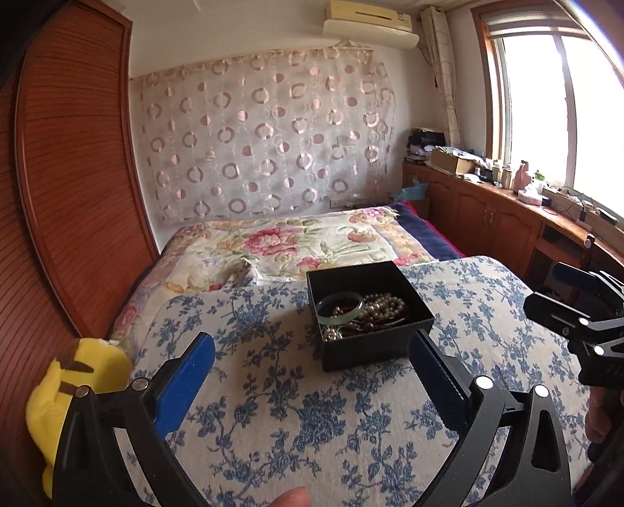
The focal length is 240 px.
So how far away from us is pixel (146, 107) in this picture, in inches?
54.1 inches
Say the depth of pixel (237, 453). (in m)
0.170 meters
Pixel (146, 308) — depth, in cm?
66.0 centimeters
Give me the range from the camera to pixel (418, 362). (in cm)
9.4 centimeters
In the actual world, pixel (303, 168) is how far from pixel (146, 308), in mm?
1733 millimeters
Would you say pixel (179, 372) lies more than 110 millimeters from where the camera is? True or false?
false
